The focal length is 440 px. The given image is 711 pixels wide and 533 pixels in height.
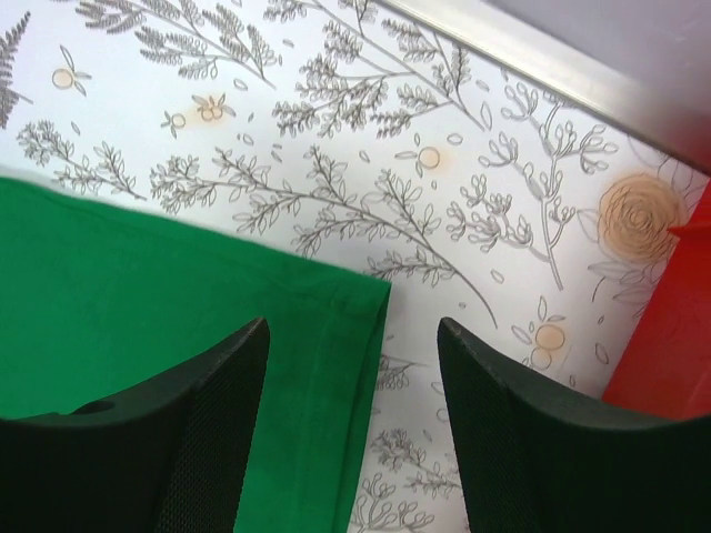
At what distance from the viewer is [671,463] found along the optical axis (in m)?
0.045

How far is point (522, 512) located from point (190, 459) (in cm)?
6.2

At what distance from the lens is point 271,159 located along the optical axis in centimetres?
18.6

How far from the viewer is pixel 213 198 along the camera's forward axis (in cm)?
18.6

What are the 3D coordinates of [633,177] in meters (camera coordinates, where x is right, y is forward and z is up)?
(0.122, 0.189, 0.041)

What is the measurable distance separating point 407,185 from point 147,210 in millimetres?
112

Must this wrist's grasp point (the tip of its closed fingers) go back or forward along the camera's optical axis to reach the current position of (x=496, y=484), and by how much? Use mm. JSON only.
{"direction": "back", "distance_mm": 59}

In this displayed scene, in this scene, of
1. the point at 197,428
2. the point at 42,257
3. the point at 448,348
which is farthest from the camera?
the point at 42,257

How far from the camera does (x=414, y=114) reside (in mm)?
187

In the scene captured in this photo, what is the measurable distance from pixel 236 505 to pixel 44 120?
0.578ft

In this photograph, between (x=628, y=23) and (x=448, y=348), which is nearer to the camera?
(x=448, y=348)

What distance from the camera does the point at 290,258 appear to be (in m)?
0.187

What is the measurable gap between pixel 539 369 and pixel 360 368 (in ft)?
0.256

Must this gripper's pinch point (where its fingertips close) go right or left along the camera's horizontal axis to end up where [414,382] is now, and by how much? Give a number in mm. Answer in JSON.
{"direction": "right", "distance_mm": 27}

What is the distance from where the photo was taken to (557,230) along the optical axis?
0.620 feet

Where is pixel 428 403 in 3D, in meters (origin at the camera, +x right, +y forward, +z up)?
(0.031, 0.189, -0.057)

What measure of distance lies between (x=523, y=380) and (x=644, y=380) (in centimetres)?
9.6

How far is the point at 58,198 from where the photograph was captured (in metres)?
0.184

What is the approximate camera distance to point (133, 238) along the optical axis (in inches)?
7.28

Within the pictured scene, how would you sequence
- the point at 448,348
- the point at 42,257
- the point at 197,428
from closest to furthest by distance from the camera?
the point at 197,428 → the point at 448,348 → the point at 42,257

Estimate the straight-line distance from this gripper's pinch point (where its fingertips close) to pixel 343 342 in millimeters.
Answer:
40

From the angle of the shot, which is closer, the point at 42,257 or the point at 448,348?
the point at 448,348

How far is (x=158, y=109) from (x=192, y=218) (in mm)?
49

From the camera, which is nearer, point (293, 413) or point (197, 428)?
point (197, 428)

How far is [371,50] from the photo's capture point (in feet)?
0.612

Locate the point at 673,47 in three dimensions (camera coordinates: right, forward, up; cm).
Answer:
(13.6, 18.4, 9.6)

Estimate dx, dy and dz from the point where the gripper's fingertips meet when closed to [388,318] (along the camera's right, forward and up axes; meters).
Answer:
(0.015, 0.039, -0.001)
